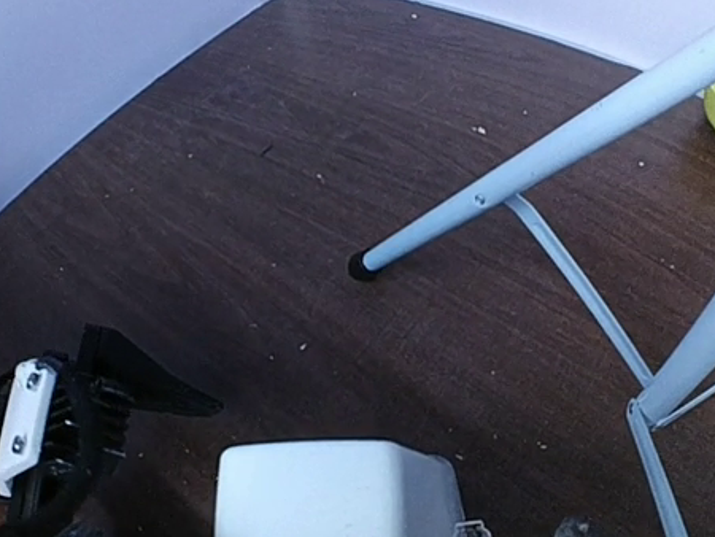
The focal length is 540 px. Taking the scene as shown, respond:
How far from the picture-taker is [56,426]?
0.538 ft

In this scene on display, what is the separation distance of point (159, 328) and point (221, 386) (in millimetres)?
71

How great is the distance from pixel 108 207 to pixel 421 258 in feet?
0.92

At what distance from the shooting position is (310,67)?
527 mm

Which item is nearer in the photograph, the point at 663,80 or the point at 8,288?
the point at 663,80

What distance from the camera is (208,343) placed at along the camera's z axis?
1.150ft

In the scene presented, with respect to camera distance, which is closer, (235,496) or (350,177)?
(235,496)

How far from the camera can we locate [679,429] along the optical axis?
275 millimetres

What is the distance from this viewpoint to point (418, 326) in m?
0.34

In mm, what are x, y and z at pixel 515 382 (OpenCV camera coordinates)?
(95, 67, 309)

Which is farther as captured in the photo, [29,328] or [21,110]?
[21,110]

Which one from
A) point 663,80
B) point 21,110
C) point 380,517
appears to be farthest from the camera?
point 21,110

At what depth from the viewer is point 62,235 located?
43.2 centimetres

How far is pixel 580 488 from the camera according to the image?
26.7cm

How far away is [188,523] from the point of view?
0.28 m

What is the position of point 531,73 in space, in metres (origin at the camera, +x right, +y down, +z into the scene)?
(0.169, -0.186, 0.479)

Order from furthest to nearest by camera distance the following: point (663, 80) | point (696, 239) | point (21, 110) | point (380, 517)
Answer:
point (21, 110), point (696, 239), point (663, 80), point (380, 517)

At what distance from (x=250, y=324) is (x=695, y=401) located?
0.29 meters

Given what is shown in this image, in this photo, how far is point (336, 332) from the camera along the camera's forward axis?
345 mm

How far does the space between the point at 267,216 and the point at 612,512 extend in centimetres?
31.4

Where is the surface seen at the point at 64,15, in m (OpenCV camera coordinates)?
(-0.312, -0.276, 0.477)

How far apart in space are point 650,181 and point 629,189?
0.02 m

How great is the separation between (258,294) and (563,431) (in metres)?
0.22
